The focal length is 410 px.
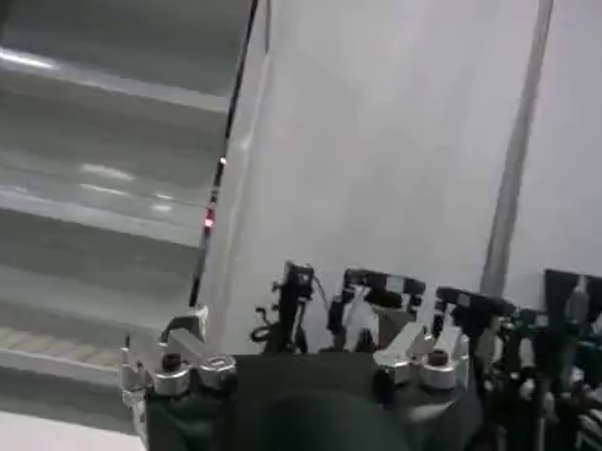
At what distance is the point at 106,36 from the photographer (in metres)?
1.372

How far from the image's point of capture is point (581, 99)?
1716mm

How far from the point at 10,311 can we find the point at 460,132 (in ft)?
5.660

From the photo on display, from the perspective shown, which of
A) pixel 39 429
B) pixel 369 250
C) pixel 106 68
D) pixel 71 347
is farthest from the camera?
pixel 369 250

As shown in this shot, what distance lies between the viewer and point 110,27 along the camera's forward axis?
4.503 ft

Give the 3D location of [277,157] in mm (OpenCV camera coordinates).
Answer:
(-91, -259, 1555)

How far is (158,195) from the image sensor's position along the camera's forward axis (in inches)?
53.14

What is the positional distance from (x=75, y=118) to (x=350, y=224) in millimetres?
1049

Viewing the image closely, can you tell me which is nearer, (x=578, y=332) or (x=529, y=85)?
(x=578, y=332)

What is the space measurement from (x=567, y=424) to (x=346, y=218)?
91.8cm

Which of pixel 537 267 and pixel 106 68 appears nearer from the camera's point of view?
pixel 106 68

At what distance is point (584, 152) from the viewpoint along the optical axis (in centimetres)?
171.8

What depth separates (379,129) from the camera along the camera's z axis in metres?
1.629

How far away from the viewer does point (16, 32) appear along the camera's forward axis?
4.411ft

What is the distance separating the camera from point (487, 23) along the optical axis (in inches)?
66.43

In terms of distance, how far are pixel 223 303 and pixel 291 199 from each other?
18.18 inches

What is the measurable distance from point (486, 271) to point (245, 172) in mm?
1053

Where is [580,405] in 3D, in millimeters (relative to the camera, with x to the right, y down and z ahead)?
(738, 474, 1089)

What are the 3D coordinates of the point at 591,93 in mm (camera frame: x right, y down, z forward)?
(1191, -540, 1719)

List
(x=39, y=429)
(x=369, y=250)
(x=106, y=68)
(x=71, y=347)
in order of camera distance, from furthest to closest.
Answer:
(x=369, y=250), (x=106, y=68), (x=71, y=347), (x=39, y=429)

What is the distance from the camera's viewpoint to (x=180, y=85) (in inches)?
54.94

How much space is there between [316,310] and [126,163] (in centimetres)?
85.7

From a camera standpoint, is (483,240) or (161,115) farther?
(483,240)
